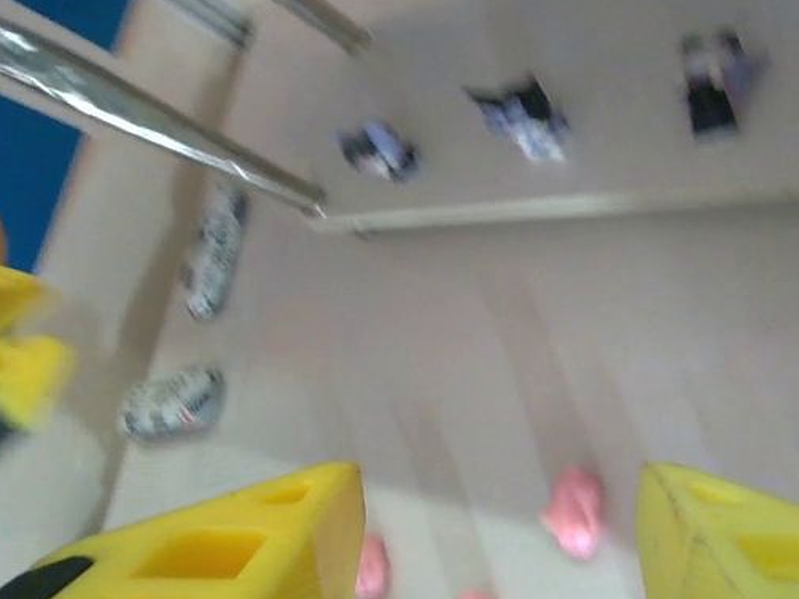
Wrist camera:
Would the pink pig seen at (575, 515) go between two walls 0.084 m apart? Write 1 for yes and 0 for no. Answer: 1
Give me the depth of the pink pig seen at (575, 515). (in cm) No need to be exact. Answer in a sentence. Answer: Measured from the camera, the pink pig seen at (575, 515) is 37 cm away.
